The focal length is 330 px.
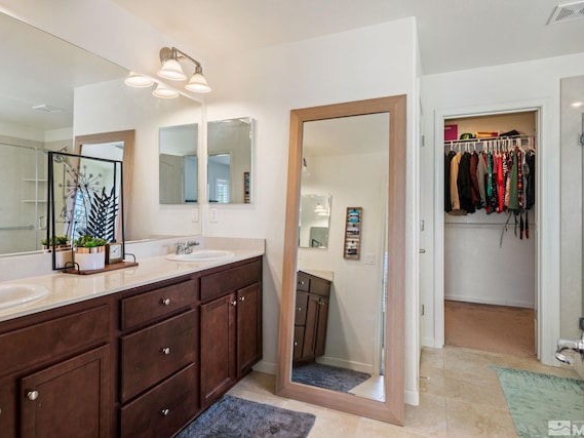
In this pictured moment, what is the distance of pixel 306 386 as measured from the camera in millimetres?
2201

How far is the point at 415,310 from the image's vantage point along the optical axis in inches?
86.9

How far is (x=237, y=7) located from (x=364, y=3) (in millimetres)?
787

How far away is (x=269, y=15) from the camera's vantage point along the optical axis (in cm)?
217

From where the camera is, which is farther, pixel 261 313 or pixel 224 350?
pixel 261 313

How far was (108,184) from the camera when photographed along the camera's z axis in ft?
6.68

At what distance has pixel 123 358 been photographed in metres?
1.43

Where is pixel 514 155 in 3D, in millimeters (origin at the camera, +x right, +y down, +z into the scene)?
(2451, -701, 3758)

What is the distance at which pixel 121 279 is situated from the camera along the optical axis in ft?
5.05

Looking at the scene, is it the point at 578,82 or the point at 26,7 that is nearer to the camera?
the point at 26,7

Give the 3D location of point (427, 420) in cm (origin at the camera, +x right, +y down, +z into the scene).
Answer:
(81, 120, 202)

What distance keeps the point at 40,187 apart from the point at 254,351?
1729 mm

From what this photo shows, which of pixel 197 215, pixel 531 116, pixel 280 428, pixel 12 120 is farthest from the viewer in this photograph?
pixel 531 116

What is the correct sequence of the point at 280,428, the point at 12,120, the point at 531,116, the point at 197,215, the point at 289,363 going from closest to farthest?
the point at 12,120
the point at 280,428
the point at 289,363
the point at 197,215
the point at 531,116

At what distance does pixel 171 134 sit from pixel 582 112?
3247 mm

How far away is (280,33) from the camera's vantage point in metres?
2.38

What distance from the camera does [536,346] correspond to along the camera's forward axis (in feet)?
9.76

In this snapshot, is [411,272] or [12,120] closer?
[12,120]

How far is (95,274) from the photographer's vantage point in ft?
5.48

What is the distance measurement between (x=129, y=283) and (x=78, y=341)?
0.29 meters

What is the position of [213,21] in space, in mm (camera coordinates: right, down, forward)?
(-526, -1331, 2229)

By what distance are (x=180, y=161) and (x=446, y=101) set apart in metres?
2.45

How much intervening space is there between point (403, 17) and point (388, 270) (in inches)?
64.5
